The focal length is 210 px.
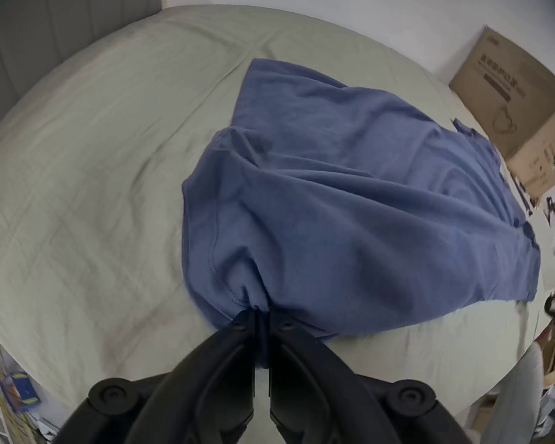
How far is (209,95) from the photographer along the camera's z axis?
0.596 ft

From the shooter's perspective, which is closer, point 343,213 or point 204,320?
point 204,320

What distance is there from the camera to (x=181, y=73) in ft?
0.648

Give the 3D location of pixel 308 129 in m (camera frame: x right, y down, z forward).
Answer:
(0.028, -0.083, 0.173)

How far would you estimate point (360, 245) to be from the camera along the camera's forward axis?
123mm

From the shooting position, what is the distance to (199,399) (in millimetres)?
42

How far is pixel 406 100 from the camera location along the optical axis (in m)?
0.301

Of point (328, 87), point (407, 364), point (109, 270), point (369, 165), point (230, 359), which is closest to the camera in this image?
point (230, 359)

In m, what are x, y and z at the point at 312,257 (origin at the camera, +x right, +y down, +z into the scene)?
(0.020, 0.020, 0.119)

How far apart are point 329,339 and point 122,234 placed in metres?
0.149

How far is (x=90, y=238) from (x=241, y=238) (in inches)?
4.17

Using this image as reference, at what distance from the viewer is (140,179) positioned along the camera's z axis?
0.127 meters

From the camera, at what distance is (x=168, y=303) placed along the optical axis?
3.94 inches

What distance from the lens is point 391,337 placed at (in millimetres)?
126

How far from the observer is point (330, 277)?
4.61 inches

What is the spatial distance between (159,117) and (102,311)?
0.168 m

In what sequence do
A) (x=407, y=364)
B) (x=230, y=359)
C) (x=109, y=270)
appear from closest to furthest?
1. (x=230, y=359)
2. (x=109, y=270)
3. (x=407, y=364)

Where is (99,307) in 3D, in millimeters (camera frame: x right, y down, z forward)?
(-106, 52, 86)

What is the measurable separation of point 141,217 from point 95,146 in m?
0.102

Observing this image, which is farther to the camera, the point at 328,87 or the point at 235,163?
the point at 328,87

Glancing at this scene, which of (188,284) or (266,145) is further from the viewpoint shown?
(266,145)

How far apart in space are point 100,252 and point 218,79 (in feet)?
0.718

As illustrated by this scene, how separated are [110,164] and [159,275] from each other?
0.104 m
